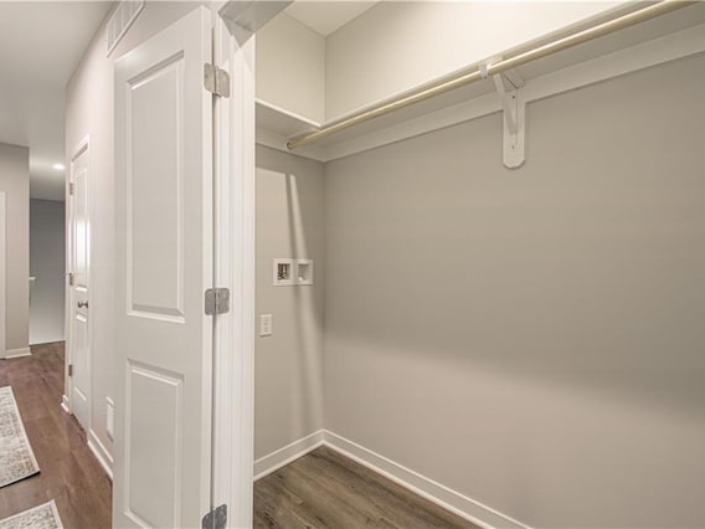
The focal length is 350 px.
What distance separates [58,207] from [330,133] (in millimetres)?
8683

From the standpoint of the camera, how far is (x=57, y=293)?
764 cm

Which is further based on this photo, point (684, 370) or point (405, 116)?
point (405, 116)

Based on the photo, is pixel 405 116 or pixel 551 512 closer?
pixel 551 512

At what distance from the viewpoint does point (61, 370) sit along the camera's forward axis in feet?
14.5

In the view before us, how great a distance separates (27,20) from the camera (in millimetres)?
2394

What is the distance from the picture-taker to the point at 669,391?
1278 millimetres

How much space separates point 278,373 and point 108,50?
231 cm

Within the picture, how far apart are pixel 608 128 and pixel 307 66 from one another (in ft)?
5.99

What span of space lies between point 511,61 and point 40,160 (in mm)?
6775

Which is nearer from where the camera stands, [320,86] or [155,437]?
[155,437]

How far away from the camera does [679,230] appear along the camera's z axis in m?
1.26

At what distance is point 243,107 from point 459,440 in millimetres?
1901

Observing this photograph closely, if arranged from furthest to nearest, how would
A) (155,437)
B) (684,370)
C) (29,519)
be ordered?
(29,519), (155,437), (684,370)

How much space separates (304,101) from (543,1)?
1.44 m

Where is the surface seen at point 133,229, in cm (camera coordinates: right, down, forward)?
(-94, -15, 157)

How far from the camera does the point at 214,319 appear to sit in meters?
1.35

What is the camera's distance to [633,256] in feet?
4.42

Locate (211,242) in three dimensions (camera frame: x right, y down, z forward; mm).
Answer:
(-520, -81, 1337)

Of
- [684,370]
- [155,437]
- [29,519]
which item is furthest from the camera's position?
[29,519]

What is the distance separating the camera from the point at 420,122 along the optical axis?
2015mm

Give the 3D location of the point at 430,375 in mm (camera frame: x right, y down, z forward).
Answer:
(445, 633, 2001)

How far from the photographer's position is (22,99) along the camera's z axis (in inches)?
140
